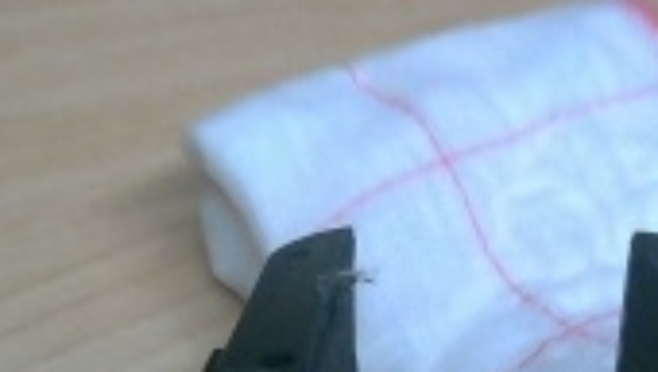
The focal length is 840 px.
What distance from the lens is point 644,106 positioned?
20.1 cm

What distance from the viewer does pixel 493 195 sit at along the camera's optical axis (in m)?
0.170

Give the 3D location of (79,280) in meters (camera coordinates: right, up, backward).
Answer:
(-0.049, -0.019, -0.170)

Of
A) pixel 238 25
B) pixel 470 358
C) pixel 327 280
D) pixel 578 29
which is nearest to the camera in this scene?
pixel 327 280

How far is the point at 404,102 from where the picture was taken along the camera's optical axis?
0.176 metres

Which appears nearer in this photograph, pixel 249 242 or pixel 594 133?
pixel 249 242

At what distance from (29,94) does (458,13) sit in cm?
12.3

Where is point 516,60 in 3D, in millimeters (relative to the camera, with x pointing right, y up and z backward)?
(43, 29, -193)

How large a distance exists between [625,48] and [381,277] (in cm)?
10.0

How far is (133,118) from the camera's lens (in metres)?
0.202

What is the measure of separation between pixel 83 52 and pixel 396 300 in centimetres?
10.7

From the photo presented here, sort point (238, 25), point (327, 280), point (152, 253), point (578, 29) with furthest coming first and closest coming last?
1. point (238, 25)
2. point (578, 29)
3. point (152, 253)
4. point (327, 280)

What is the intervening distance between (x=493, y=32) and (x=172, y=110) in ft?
0.256

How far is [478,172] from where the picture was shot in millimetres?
171

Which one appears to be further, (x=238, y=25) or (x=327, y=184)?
(x=238, y=25)

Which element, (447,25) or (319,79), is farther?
(447,25)

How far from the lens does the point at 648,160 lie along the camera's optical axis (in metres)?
0.190

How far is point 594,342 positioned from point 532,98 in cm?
6.1

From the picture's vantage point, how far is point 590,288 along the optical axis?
0.165 meters

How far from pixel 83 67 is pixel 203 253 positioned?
0.061 meters

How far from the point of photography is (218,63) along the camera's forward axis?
8.67 inches

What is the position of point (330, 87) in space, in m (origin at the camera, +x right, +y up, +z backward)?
(0.001, 0.020, -0.178)

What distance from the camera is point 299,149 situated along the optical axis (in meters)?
0.163
